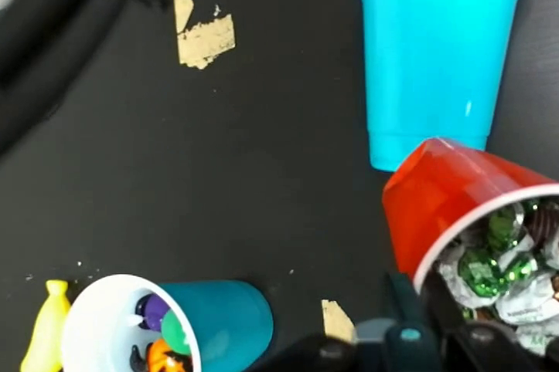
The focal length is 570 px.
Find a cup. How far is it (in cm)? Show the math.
Position in the image: (438, 9)
Endpoints: (366, 69), (502, 69)
Size in pixels = 502 − 366 = 136 px
Real size ≈ 7.3 cm
Depth = focal length × real size / size in pixels = 570 × 7.3 / 136 = 30.6 cm
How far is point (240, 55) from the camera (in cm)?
40.7
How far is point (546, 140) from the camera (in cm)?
32.7
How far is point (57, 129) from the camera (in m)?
0.488
